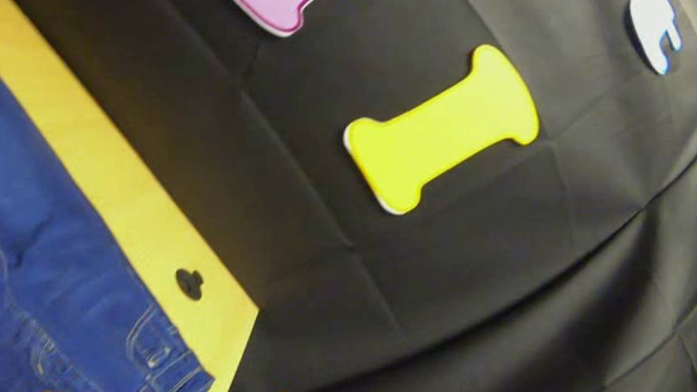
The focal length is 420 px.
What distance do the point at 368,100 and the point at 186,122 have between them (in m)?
0.25

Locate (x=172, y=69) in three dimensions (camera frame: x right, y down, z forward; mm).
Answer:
(-220, -198, 481)

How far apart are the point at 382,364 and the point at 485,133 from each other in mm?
464

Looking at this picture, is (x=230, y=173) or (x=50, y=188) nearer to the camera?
(x=50, y=188)

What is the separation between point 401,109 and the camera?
519 mm

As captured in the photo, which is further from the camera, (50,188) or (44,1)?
(44,1)

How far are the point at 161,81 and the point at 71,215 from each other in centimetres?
26.1

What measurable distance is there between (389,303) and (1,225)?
547 millimetres

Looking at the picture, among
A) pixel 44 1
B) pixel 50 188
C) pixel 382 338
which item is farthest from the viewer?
pixel 382 338

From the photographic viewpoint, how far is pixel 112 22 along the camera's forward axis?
0.45 meters

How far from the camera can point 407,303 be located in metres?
0.63

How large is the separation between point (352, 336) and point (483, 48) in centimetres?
52.7

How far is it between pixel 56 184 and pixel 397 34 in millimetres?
450

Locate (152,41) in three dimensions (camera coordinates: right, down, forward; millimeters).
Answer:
(-242, -245, 465)

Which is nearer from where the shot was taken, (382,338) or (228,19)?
(228,19)

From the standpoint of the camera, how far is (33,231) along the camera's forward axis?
0.26m

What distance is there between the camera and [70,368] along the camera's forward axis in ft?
0.74

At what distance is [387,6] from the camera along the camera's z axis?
18.56 inches

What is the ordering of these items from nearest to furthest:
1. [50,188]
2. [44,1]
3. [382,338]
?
1. [50,188]
2. [44,1]
3. [382,338]

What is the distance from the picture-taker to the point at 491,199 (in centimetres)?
57.4

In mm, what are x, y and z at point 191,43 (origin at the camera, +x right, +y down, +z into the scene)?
(-186, -231, 470)

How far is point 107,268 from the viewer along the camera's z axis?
0.34m

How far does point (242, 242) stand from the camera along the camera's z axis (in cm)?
58.0
